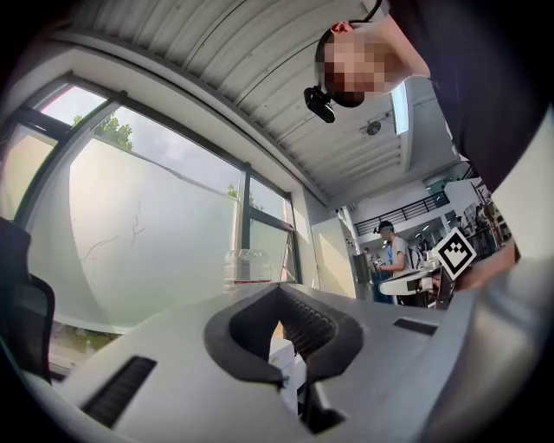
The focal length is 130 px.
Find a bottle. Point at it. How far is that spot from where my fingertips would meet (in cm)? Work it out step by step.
Where the fingertips would meet: at (285, 280), depth ~ 11.0 cm
Bottle: at (247, 266), depth ~ 55.4 cm
Ahead = object depth - fingertip depth = 55.4 - 11.0 = 44.4 cm
Right of the fingertips ~ -14.0 cm
Down from the fingertips ~ 15.5 cm
Distance = sqrt(ahead**2 + right**2 + down**2) = sqrt(44.4**2 + (-14.0)**2 + 15.5**2) = 49.1 cm
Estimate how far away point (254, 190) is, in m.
1.696
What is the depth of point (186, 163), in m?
1.022
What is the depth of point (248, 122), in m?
1.236
